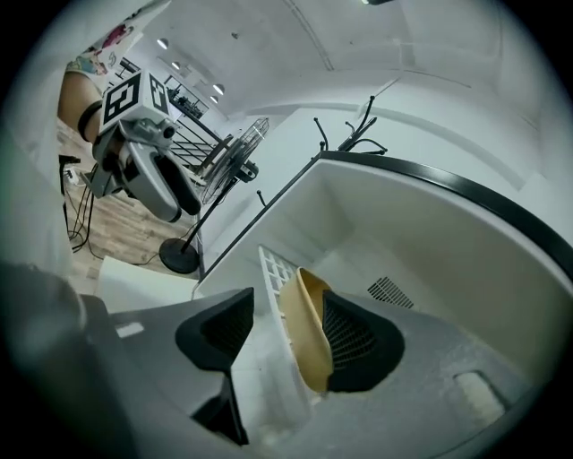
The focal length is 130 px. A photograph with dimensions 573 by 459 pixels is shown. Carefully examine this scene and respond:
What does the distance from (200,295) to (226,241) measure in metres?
0.907

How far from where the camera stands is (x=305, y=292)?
152 mm

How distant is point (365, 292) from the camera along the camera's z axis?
234 millimetres

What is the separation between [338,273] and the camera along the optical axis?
0.970 feet

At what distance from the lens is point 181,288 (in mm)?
297

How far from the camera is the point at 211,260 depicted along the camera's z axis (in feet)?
3.796

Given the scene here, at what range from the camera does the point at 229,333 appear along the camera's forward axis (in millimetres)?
65

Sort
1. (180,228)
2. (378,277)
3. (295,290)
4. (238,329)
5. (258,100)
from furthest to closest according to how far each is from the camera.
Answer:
(258,100), (180,228), (378,277), (295,290), (238,329)

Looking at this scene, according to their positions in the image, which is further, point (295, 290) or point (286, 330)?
point (295, 290)

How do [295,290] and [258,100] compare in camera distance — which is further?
[258,100]

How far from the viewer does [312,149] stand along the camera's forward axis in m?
1.008

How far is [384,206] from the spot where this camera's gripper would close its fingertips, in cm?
15.7

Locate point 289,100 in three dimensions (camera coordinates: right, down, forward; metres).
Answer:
(0.044, -1.904, 1.629)

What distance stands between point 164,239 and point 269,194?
1201 millimetres

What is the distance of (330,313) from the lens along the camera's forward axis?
2.86 inches

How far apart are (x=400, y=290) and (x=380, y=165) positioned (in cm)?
22.3

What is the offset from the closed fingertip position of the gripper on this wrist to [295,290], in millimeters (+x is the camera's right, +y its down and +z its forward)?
(18, 31, 60)

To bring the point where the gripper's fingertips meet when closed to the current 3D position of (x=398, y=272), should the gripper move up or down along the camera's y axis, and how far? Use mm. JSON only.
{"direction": "down", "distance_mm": 35}

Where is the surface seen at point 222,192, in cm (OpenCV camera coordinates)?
(-50.4, -26.3, 98.8)

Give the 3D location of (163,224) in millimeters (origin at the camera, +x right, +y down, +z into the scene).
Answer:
(-1417, -14, 1238)

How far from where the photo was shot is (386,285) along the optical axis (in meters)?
0.214

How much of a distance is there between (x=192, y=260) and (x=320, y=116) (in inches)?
78.58

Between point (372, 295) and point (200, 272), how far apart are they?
1.485 meters

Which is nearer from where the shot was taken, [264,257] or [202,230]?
[264,257]

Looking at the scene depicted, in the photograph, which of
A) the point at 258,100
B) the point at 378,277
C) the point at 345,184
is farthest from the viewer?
the point at 258,100

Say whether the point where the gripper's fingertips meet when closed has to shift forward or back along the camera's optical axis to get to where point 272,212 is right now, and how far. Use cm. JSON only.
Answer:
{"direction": "forward", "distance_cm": 13.9}

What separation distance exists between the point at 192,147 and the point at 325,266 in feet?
14.134
